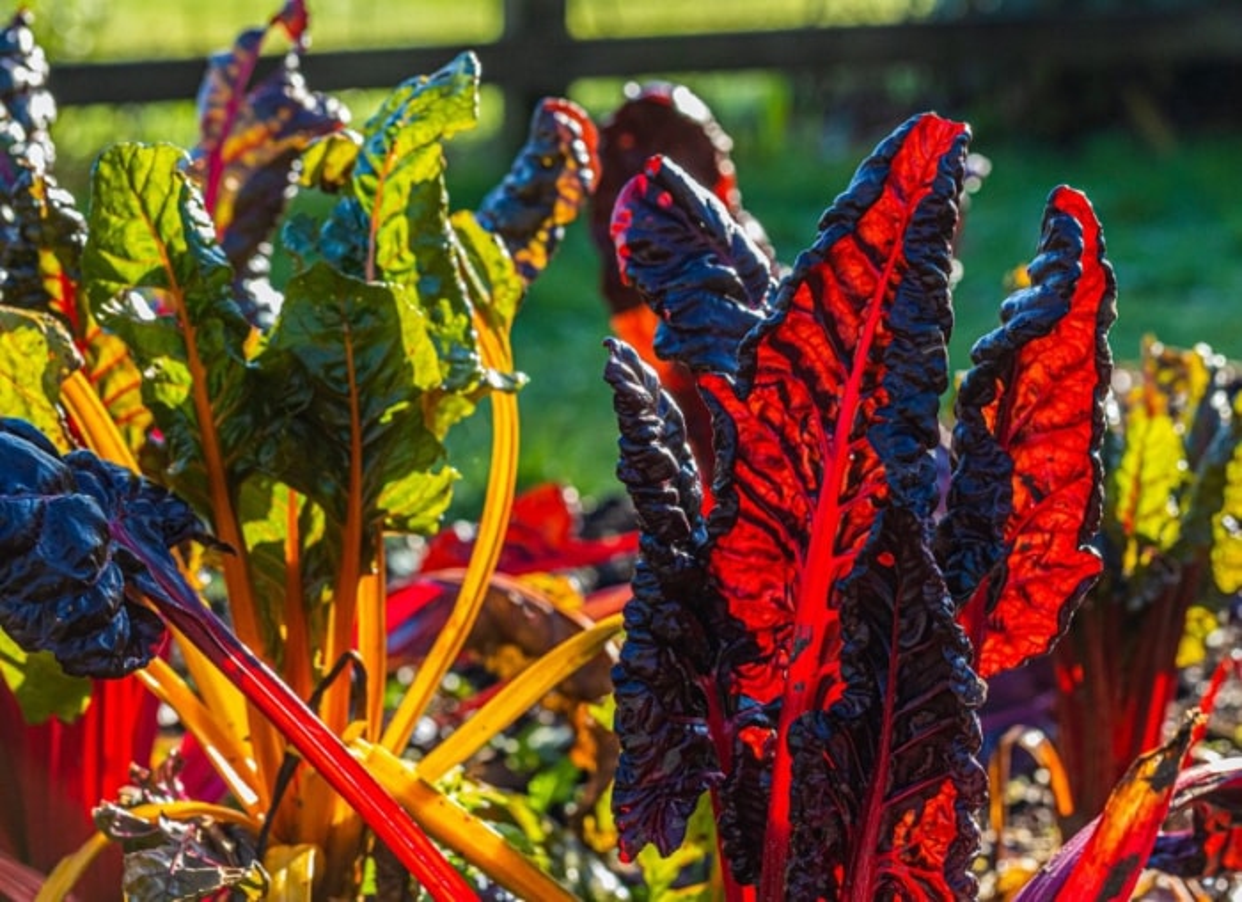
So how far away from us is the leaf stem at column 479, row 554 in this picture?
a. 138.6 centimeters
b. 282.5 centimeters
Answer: a
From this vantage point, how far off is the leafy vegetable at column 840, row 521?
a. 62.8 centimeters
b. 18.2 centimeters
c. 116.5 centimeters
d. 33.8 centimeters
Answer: c
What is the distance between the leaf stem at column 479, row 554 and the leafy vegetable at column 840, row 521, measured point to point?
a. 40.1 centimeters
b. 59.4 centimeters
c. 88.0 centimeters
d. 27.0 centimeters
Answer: d
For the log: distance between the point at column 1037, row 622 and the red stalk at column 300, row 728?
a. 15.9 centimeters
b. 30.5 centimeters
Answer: b
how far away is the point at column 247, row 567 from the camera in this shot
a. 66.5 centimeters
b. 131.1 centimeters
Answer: b
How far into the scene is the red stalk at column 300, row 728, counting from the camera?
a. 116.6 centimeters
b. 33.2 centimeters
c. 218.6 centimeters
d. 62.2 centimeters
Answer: a
